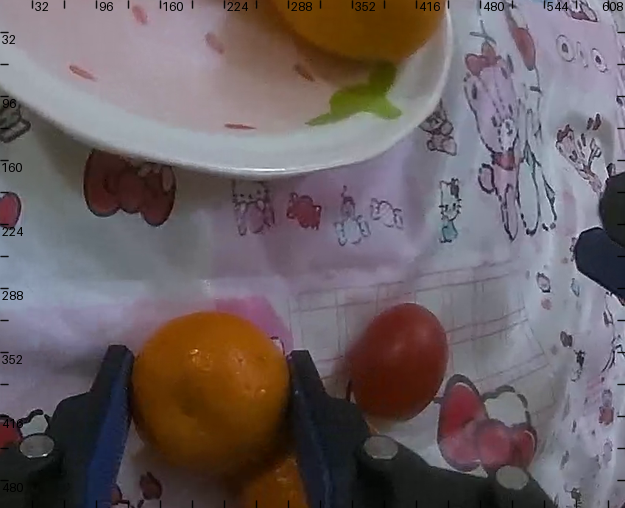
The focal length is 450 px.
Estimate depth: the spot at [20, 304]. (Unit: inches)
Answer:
3.9
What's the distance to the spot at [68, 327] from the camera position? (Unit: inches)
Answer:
4.2
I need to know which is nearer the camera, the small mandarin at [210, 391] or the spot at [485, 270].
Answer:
small mandarin at [210, 391]
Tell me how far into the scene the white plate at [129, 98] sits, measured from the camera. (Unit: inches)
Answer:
4.4
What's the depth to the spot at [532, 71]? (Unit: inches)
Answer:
9.0
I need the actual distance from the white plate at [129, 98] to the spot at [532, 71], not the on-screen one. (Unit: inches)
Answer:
8.9
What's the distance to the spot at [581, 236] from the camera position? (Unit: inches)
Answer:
6.2
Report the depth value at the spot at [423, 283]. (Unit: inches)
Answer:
6.6
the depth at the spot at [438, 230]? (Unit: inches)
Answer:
6.7
